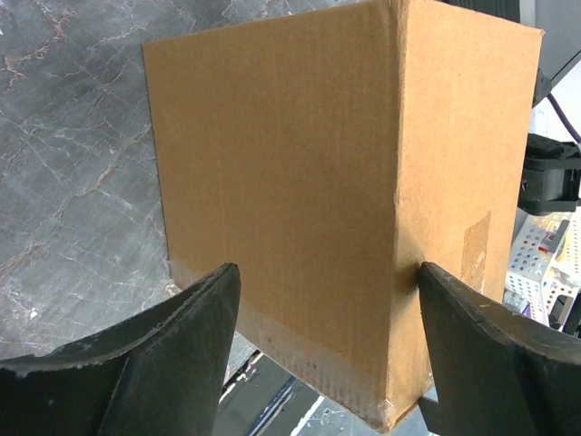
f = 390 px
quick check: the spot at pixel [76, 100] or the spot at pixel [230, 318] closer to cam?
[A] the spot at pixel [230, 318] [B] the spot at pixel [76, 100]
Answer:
A
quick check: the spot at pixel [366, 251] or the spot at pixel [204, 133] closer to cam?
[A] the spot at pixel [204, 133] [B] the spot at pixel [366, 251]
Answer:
B
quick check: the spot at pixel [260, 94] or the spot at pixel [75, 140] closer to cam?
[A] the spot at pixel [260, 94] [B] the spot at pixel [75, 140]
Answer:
A
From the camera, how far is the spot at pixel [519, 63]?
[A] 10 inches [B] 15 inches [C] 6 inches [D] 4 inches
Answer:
C
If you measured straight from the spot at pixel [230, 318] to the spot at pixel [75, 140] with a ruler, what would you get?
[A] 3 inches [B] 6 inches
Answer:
B
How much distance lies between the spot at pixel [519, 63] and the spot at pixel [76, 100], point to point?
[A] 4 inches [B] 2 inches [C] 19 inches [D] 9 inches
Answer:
D
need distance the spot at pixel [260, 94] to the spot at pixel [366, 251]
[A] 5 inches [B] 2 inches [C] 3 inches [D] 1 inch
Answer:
C
